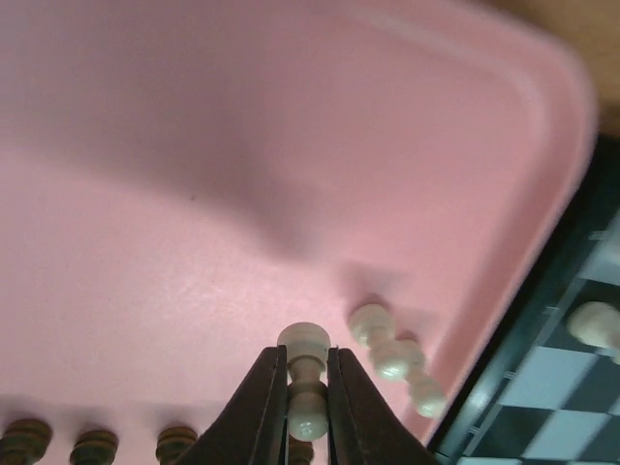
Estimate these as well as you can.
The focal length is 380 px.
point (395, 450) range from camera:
51 millimeters
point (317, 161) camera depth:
114 millimeters
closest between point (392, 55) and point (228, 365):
point (392, 55)
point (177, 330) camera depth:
129 millimeters
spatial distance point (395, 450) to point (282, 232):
79 millimeters
